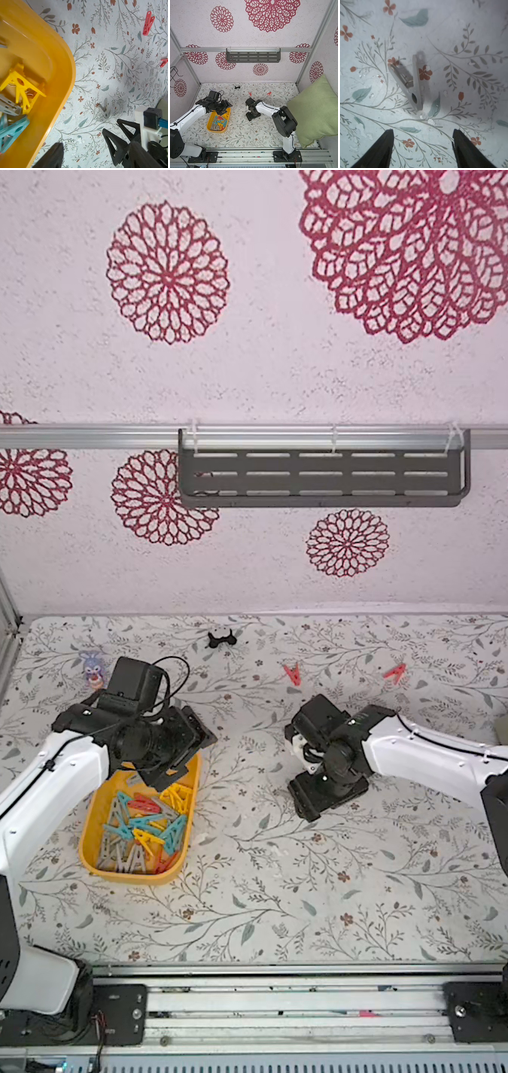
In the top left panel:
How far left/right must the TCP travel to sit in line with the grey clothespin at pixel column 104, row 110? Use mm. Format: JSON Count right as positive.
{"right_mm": 17}
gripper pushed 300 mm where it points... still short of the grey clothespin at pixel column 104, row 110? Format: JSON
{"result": false}
